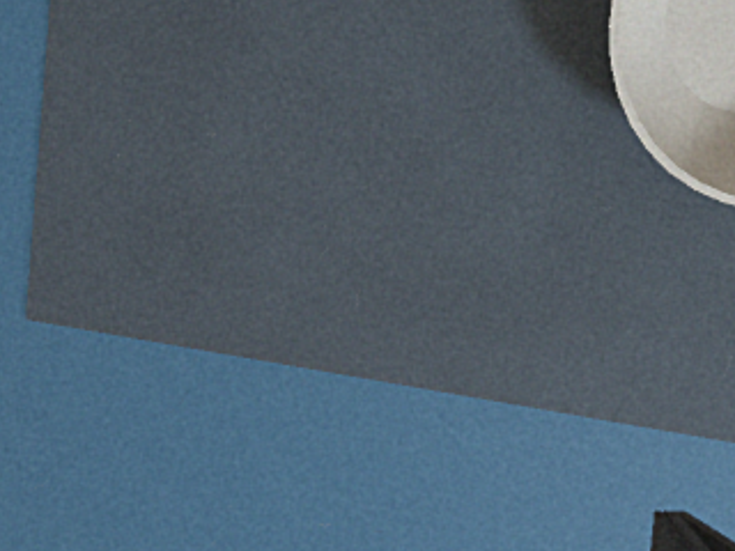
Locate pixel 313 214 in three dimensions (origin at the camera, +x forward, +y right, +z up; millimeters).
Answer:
(310, -21, 24)

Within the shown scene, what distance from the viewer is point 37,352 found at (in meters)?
0.33

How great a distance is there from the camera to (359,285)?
1.048 ft

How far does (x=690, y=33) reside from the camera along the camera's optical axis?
285mm

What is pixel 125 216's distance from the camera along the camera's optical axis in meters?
0.31

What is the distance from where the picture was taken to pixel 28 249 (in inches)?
12.44

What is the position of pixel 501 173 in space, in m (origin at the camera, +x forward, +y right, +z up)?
(0.305, 0.052, 0.040)

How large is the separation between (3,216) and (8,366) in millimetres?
65

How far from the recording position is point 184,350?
1.082 ft

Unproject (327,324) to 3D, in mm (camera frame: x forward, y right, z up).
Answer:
(325, -17, -20)

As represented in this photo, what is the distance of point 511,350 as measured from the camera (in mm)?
328

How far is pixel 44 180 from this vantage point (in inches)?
12.03

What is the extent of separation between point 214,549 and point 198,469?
4.1 centimetres

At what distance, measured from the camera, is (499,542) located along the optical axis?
0.36 meters
